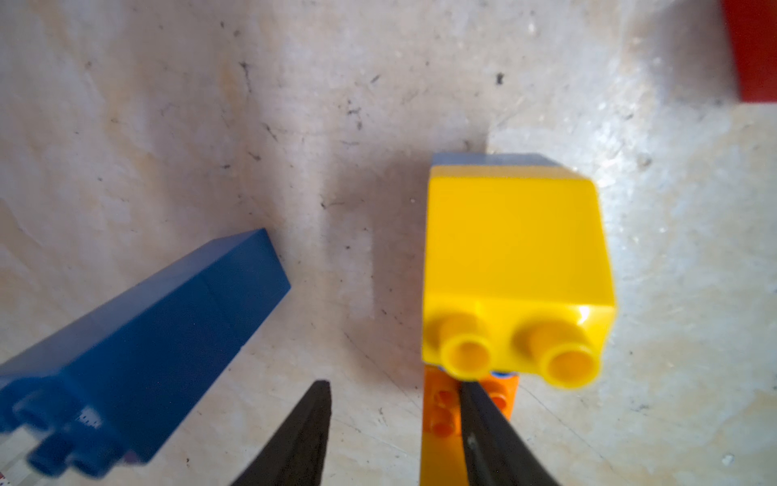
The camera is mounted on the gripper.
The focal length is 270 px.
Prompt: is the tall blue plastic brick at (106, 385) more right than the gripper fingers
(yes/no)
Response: No

